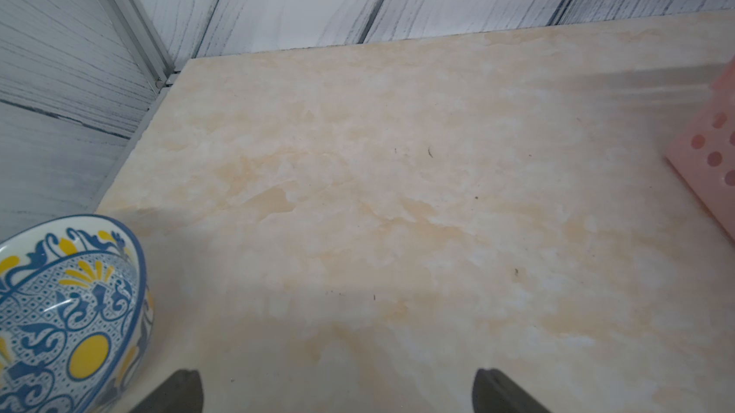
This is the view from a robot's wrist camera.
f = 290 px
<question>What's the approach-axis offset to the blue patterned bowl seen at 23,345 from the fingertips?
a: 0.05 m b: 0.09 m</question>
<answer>a</answer>
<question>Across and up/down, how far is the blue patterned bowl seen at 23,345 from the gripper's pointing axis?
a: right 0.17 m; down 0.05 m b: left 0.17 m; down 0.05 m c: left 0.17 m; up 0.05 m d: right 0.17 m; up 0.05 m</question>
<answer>b</answer>
